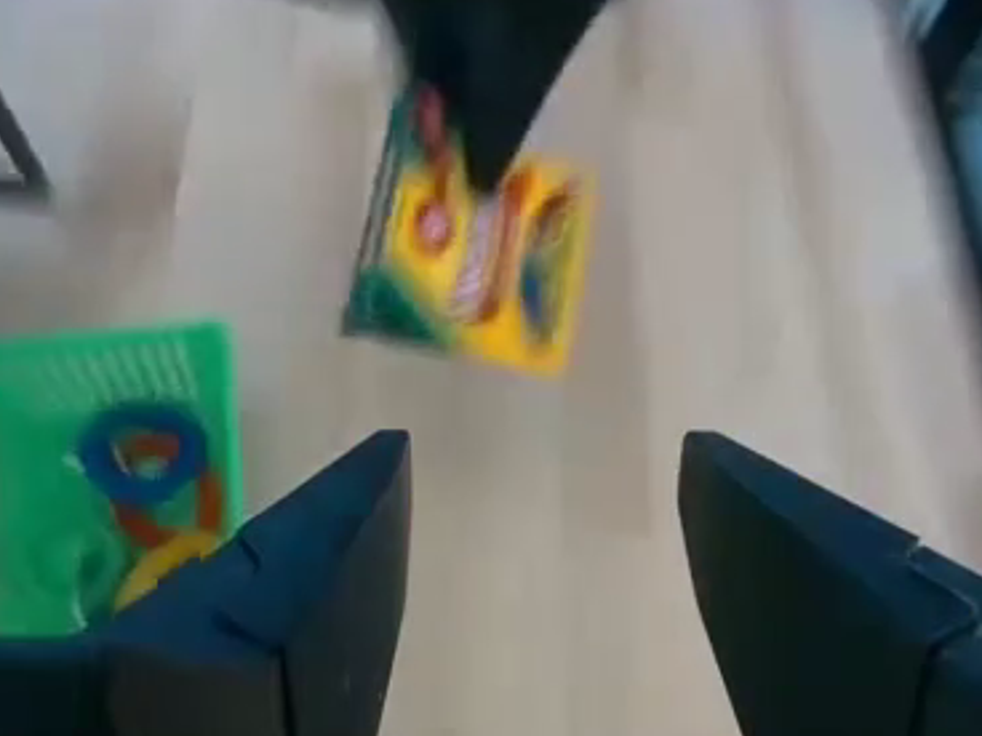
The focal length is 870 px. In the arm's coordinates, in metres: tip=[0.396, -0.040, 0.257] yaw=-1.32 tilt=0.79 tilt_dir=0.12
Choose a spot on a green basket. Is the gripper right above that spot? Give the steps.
Green basket: at (20, 548)
Where the gripper would land: (405, 644)
Error right in the image ~ -0.153 m
Error up in the image ~ 0.033 m
Image right, in the arm's axes = (cos(yaw), sin(yaw)) = (cos(-1.32), sin(-1.32)) = (0.248, -0.969)
Image up, in the arm's axes = (-sin(yaw), cos(yaw)) = (0.969, 0.248)
Move = error right * image right + error up * image up = -0.153 * (0.248, -0.969) + 0.033 * (0.969, 0.248) = (-0.006, 0.156) m
Goal = tip + move = (0.396, -0.040) + (-0.006, 0.156) = (0.390, 0.116) m
Distance to move = sqrt((-0.006)**2 + 0.156**2) = 0.156 m
Lined up (within 0.02 m)? 0.156 >= 0.02, so no
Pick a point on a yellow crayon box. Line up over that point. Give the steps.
Yellow crayon box: at (465, 289)
Where the gripper would land: (405, 644)
Error right in the image ~ 0.009 m
Error up in the image ~ 0.099 m
Image right, in the arm's axes = (cos(yaw), sin(yaw)) = (cos(-1.32), sin(-1.32)) = (0.248, -0.969)
Image up, in the arm's axes = (-sin(yaw), cos(yaw)) = (0.969, 0.248)
Move = error right * image right + error up * image up = 0.009 * (0.248, -0.969) + 0.099 * (0.969, 0.248) = (0.098, 0.016) m
Goal = tip + move = (0.396, -0.040) + (0.098, 0.016) = (0.494, -0.024) m
Distance to move = sqrt(0.098**2 + 0.016**2) = 0.099 m
Already lined up (within 0.02 m)? 0.099 >= 0.02, so no
